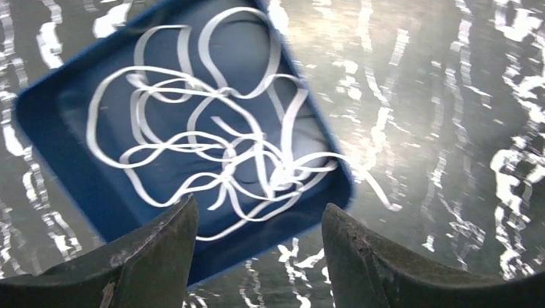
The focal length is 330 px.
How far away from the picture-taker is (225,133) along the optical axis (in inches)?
10.92

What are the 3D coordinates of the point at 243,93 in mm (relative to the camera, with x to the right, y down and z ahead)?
(-23, -49, 270)

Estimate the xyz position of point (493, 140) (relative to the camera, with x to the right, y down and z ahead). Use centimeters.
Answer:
(19.3, -1.2, 29.3)

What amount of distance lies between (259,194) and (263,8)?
0.153 metres

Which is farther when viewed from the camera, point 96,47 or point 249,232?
point 249,232

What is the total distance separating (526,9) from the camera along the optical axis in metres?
0.266

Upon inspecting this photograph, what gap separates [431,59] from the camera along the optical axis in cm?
27.2

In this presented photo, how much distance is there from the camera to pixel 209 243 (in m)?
0.302

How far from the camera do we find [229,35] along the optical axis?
25.7 centimetres

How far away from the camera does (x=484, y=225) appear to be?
316 mm

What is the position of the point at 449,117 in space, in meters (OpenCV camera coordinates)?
(0.150, -0.031, 0.286)

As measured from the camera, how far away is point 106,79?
26.0 cm

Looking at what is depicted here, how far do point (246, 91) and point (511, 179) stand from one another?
0.252 metres

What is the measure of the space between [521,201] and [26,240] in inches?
18.26

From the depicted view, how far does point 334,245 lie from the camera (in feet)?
0.400

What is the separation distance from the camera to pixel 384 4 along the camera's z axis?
26.0 cm

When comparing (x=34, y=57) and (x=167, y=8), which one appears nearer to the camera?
(x=167, y=8)

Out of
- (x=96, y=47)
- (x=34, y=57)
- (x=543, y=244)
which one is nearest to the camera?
(x=96, y=47)

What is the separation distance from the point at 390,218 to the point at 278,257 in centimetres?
11.1

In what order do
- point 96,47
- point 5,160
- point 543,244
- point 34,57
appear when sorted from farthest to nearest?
point 543,244
point 5,160
point 34,57
point 96,47

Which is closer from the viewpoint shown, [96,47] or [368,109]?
[96,47]

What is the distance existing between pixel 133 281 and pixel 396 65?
25.8cm

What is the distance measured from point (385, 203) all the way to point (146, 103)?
226mm
